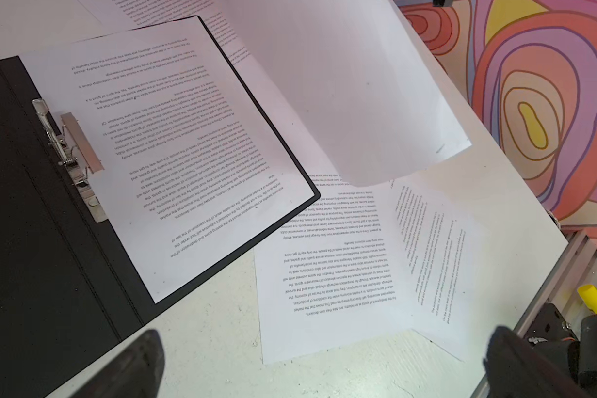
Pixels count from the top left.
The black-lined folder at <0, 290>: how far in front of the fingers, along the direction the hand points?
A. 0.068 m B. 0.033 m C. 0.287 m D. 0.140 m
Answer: D
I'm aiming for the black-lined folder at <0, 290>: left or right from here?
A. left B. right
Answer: A
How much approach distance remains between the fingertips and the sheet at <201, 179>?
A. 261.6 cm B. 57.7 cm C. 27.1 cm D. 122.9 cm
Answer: C
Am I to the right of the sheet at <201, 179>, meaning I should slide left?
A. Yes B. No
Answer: A
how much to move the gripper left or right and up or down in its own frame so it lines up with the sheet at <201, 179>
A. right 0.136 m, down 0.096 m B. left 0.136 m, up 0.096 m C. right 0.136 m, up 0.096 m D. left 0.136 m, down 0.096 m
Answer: D
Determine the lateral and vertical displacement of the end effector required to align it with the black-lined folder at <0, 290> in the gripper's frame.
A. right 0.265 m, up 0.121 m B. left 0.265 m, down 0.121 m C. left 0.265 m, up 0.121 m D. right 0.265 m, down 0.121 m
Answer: B
